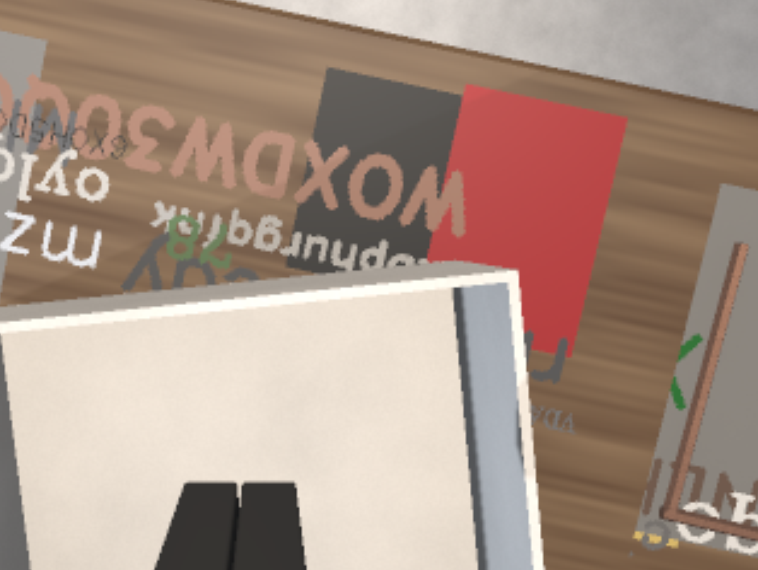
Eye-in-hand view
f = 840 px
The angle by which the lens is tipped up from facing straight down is 4 deg.
